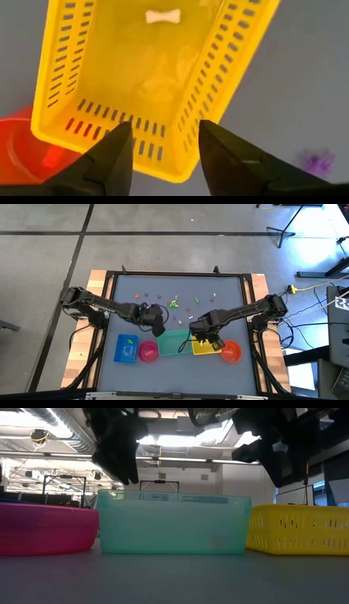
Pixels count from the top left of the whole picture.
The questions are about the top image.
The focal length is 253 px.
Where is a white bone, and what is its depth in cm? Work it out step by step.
Location: (163, 17)
Edges: (145, 16), (180, 16)
Size in pixels = 180 - 145 = 35 px
Physical size: about 2.5 cm
Distance from the camera = focal length * physical size / size in pixels = 253 * 2.5 / 35 = 18.1 cm
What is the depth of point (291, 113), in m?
0.207
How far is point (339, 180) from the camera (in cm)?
22.6
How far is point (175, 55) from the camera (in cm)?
19.7
